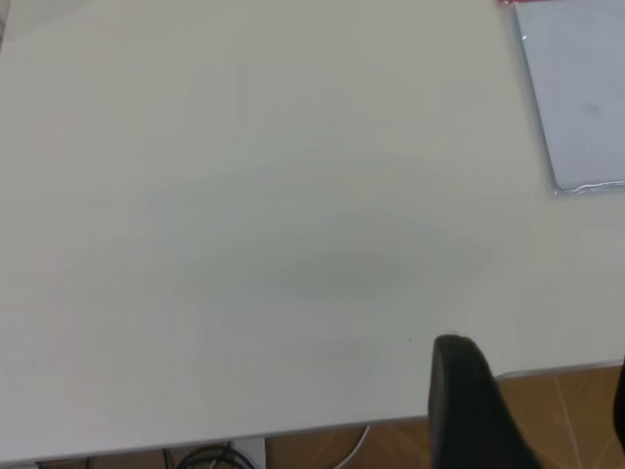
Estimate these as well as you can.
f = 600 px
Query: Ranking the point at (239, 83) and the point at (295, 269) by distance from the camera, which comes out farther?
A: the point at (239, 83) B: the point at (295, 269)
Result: A: the point at (239, 83)
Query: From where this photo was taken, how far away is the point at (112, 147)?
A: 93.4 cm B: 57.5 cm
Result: B: 57.5 cm
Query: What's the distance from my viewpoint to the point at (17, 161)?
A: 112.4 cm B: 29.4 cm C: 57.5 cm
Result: C: 57.5 cm
